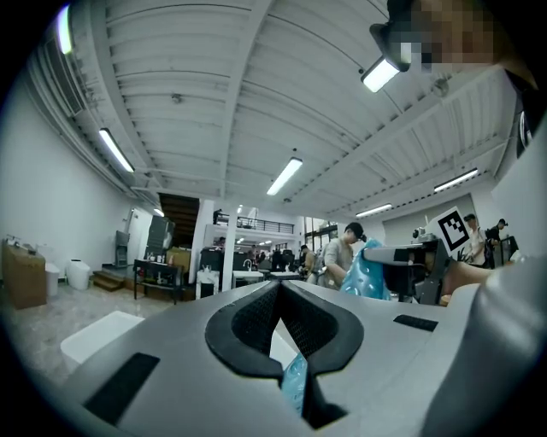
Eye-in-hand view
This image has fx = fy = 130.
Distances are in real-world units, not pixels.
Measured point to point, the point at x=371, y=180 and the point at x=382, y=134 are 1.49 m apart.
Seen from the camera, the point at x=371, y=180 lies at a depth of 2.57 m.
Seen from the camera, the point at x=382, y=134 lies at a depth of 1.31 m.
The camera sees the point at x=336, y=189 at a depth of 3.17 m.
